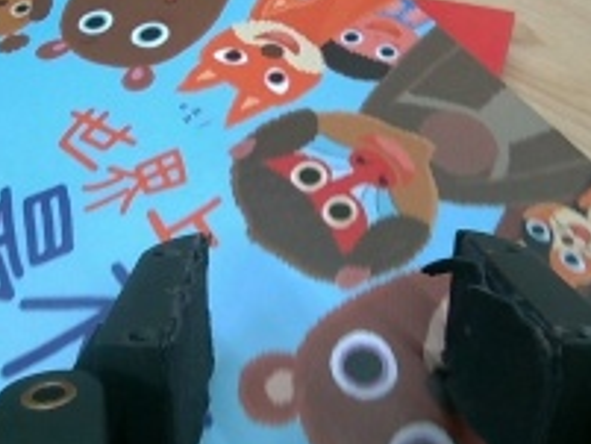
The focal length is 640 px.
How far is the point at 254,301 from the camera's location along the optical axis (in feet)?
0.385

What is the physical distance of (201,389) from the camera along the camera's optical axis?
0.093 meters

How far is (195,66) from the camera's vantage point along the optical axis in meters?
0.153

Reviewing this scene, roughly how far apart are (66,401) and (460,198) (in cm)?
8.9

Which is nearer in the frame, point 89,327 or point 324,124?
point 89,327

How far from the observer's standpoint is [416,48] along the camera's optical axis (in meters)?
0.153

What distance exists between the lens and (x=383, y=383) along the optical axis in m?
0.108

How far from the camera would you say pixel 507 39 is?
16.8 cm

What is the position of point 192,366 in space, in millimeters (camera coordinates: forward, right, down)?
(79, -13, 18)

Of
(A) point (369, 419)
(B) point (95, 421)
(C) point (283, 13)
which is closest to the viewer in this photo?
(B) point (95, 421)

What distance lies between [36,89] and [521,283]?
0.122 meters

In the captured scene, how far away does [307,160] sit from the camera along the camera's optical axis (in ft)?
0.444

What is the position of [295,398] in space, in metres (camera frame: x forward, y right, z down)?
(0.107, 0.000, 0.030)

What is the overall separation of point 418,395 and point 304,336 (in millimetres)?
22

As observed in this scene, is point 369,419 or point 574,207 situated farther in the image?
point 574,207

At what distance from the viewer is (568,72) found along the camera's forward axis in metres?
0.176

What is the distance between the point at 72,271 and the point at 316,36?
80 millimetres
